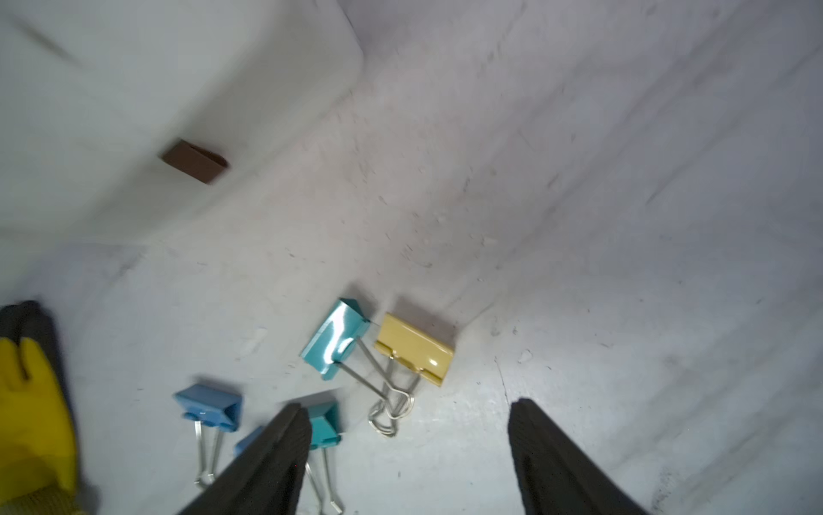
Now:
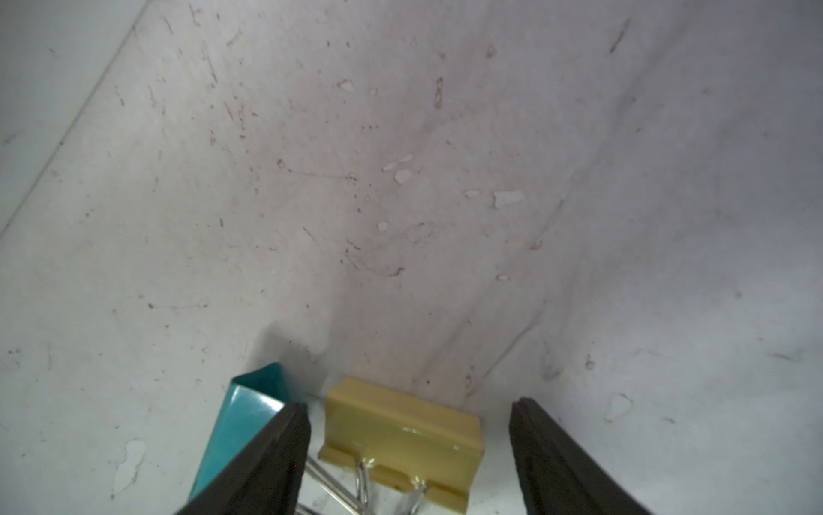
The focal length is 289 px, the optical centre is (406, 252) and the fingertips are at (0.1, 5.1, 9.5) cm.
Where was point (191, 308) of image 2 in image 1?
[314, 261]
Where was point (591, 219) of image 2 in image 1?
[527, 260]
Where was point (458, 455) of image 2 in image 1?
[441, 357]
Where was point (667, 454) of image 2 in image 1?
[545, 385]
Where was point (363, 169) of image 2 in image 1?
[422, 211]
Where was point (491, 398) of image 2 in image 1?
[463, 340]
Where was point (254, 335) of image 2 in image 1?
[345, 283]
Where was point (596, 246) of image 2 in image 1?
[527, 274]
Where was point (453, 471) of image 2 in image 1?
[437, 366]
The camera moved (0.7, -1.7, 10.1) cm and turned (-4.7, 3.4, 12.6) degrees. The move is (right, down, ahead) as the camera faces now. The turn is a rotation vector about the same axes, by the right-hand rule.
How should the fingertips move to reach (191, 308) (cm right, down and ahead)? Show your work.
Match in image 1: (314, 261)
Lens distortion: small
Without the rotation = (314, 261) rotated by (4.7, -3.4, -12.6) degrees = (297, 260)
Parallax in x = 297 − 191 = 106 px
Pixels from centre = 297 − 406 = -109 px
Depth = (focal length × move right − pixels from centre × move ahead) / parallax = (289 × 0.7 − (-109) × 10.1) / 106 = (202.3 − (-1100.9)) / 106 = 1303.2 / 106 = 12.3 cm
Right of the camera ≈ -9.2 cm
Down from the camera ≈ 2.2 cm
From the fingertips = (right, down, depth) − fingertips = (-9.2, 2.2, 12.3) − (0.1, 5.1, 9.5) = (-9.3, -2.9, 2.8) cm
Would closing now pinch that exact spot? no
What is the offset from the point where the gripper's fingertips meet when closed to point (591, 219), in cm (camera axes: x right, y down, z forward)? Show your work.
Match in image 1: (527, 260)
Lens distortion: small
Without the rotation = (527, 260) rotated by (4.7, -3.4, -12.6) degrees = (504, 212)
Parallax in x = 504 − 591 = -87 px
Pixels from centre = 504 − 406 = 98 px
Depth = (focal length × move right − pixels from centre × move ahead) / parallax = (289 × 0.7 − 98 × 10.1) / (-87) = (202.3 − 989.8) / (-87) = -787.5 / (-87) = 9.1 cm
Right of the camera = (x − centre x) × depth / focal length = (591 − 406) × 9.1 / 289 = 5.8 cm
Down from the camera = (y − centre y) × depth / focal length = (219 − 252) × 9.1 / 289 = -1.0 cm
From the fingertips = (right, down, depth) − fingertips = (5.8, -1.0, 9.1) − (0.1, 5.1, 9.5) = (5.7, -6.1, -0.4) cm
Would closing now pinch that exact spot? no
